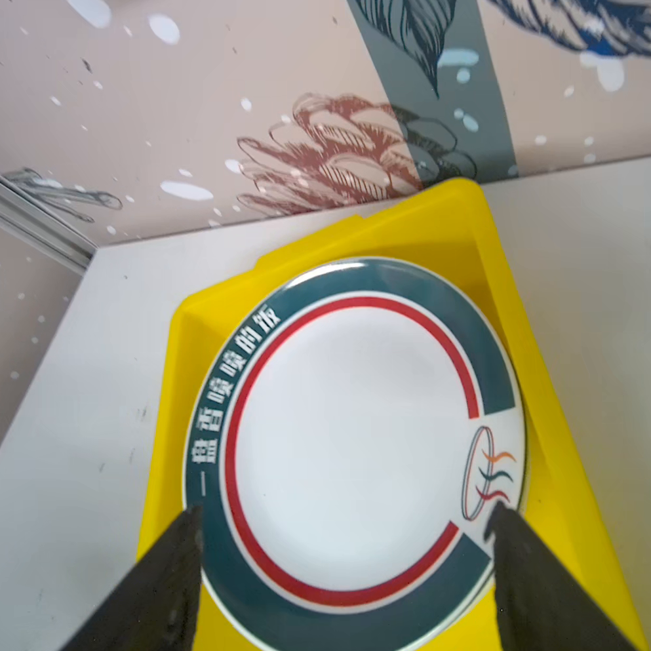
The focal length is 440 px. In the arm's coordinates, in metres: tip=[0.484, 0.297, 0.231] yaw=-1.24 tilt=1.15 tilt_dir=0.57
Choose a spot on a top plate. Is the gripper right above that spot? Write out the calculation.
Top plate: at (355, 458)
Where the gripper would land: (520, 585)
Offset right in the picture ~ -0.067 m
Offset up in the picture ~ 0.057 m
Picture right, in the arm's axes = (cos(yaw), sin(yaw)) = (cos(-1.24), sin(-1.24)) = (0.325, -0.946)
Picture up, in the arm's axes = (-sin(yaw), cos(yaw)) = (0.946, 0.325)
Move = offset right * picture right + offset up * picture up = -0.067 * (0.325, -0.946) + 0.057 * (0.946, 0.325) = (0.032, 0.082) m
Target = tip + move = (0.484, 0.297) + (0.032, 0.082) = (0.516, 0.379) m
Distance to move = sqrt(0.032**2 + 0.082**2) = 0.088 m
Lined up (within 0.02 m)? 0.088 >= 0.02, so no
